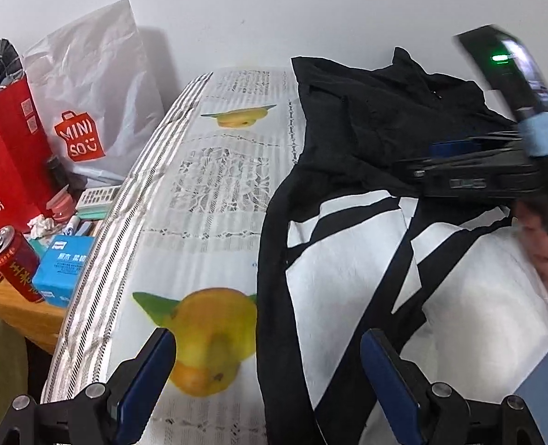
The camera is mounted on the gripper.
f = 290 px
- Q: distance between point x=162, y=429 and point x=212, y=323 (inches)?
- Around 2.5 inches, point to point.
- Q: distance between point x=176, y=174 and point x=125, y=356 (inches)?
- Around 6.1 inches, point to point.
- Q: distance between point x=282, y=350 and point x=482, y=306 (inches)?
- Around 5.1 inches, point to point.
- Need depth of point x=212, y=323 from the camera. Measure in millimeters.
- 145 millimeters from the camera.
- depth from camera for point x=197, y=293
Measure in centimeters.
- Close to 15.7 centimeters.
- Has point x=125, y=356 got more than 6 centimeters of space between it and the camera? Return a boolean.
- true
